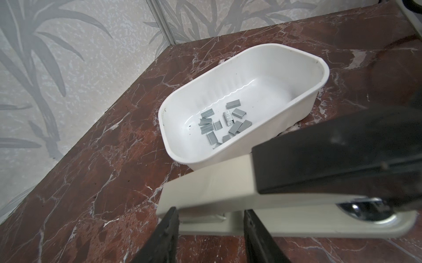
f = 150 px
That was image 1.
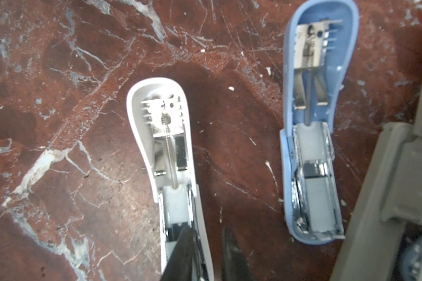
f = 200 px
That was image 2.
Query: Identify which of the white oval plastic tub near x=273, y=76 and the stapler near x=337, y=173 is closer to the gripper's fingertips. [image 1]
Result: The stapler.
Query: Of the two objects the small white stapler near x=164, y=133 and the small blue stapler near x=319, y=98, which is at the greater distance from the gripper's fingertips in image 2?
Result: The small blue stapler.
